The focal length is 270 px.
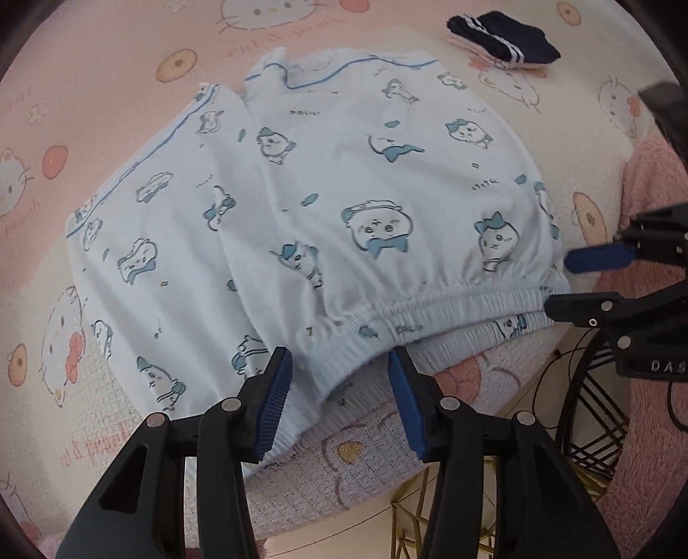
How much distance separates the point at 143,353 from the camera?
0.421 feet

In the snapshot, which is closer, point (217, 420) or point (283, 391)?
point (217, 420)

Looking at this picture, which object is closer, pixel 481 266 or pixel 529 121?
pixel 481 266

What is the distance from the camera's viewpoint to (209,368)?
0.12 metres

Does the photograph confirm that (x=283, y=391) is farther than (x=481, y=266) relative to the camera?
No

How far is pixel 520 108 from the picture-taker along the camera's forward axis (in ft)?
0.58

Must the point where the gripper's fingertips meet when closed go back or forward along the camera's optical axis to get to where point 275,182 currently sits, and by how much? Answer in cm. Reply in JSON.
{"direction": "forward", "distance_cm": 2.6}

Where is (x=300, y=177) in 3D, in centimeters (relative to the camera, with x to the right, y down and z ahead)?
(-2.5, -6.6, 15.4)

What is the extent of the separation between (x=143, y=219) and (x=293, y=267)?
14.0 cm

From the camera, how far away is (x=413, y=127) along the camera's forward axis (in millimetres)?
161

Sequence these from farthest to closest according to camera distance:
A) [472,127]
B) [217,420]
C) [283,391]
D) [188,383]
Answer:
[472,127]
[188,383]
[283,391]
[217,420]

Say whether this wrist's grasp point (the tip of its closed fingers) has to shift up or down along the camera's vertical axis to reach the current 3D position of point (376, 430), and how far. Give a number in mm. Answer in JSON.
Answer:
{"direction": "down", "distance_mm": 35}

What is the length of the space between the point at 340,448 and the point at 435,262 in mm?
102

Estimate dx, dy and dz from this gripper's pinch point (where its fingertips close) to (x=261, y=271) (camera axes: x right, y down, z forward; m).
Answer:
(-0.040, -0.041, 0.002)

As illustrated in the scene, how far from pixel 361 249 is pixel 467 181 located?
8.1cm

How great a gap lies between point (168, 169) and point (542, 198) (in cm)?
29.0

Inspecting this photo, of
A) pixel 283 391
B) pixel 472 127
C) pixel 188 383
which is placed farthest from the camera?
pixel 472 127

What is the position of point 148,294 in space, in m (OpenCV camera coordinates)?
(-0.124, 0.006, 0.139)

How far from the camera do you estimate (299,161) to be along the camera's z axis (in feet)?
0.52

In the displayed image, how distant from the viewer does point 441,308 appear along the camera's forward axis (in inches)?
4.67

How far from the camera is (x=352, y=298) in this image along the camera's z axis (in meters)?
0.12

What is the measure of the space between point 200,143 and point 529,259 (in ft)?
0.84

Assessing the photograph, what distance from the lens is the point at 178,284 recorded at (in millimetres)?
139

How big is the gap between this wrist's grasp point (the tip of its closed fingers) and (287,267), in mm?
51

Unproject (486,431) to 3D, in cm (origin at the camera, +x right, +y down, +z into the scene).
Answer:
(4.5, 4.5, 6.3)

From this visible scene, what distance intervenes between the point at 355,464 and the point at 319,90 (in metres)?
0.27

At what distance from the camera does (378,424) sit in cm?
11.3
